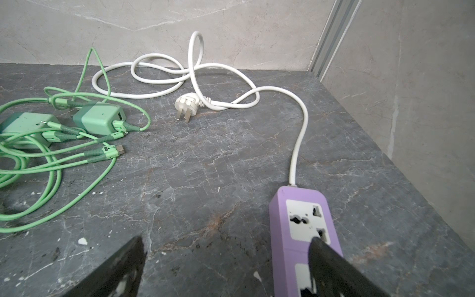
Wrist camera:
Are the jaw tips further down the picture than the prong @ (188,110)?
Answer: Yes
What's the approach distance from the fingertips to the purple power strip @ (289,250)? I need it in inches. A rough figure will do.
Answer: 1
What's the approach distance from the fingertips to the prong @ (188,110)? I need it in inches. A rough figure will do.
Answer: 7
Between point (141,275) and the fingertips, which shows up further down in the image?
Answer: Point (141,275)
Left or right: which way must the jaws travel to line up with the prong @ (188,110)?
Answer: left
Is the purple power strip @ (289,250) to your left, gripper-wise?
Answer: No
